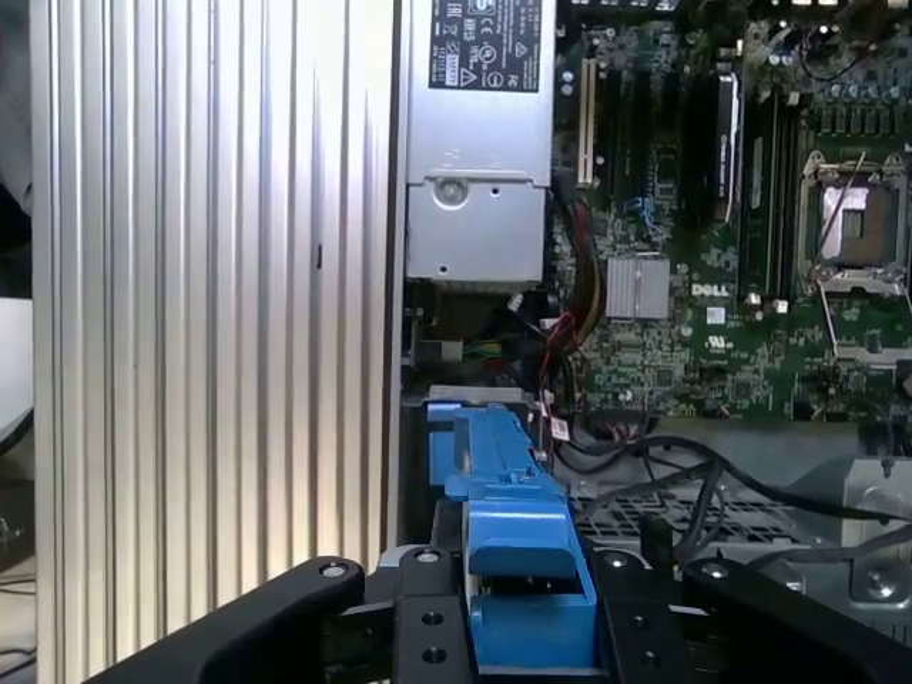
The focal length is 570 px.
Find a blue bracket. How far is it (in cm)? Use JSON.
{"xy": [520, 533], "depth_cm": 10.3}
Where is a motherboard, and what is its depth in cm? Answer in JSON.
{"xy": [733, 148], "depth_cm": 33.4}
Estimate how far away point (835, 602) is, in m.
0.331
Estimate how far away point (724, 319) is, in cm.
41.0
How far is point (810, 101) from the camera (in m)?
0.385
